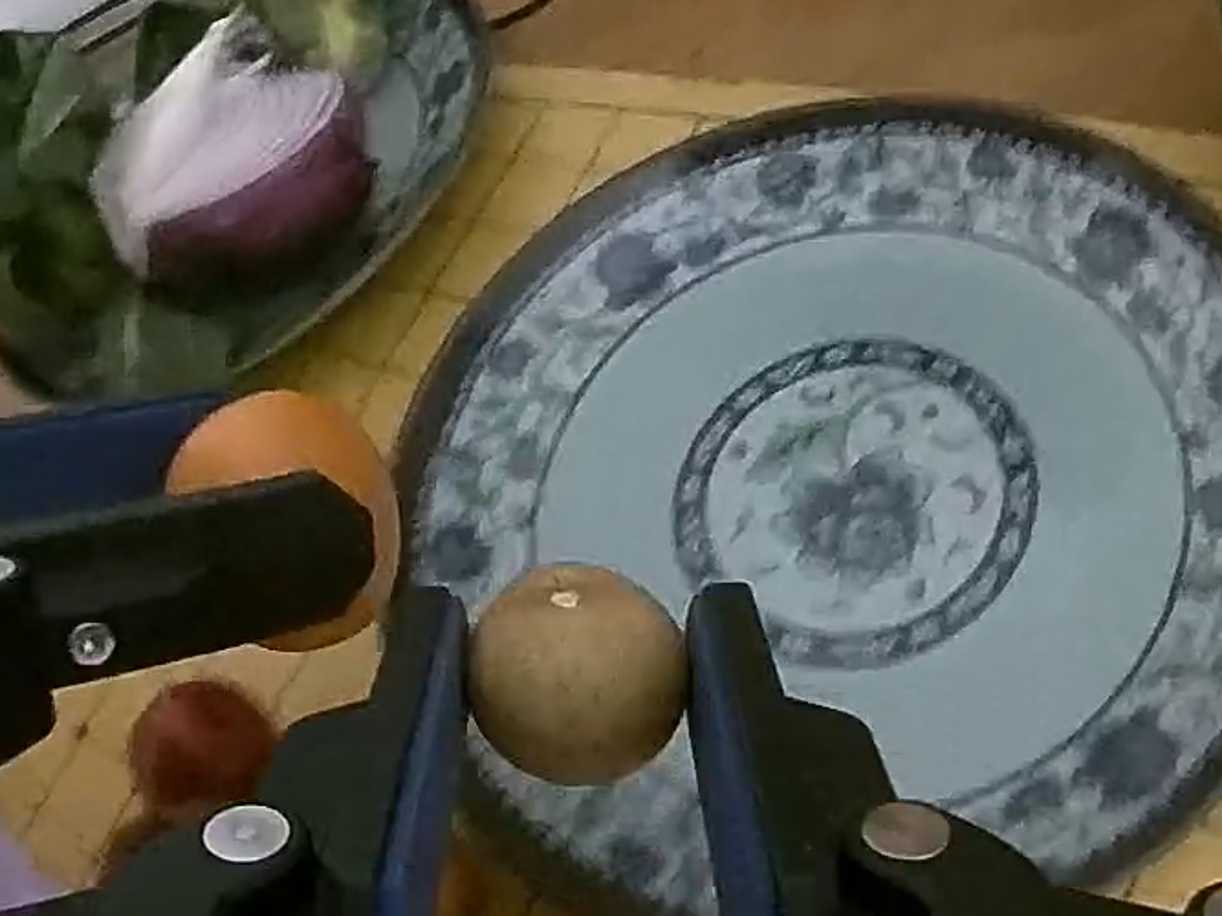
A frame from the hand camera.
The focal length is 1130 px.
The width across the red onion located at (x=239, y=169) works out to 7 cm.
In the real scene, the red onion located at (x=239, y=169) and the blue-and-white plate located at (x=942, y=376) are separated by 16 cm, point to point.
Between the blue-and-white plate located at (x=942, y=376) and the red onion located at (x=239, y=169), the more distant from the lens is the red onion.
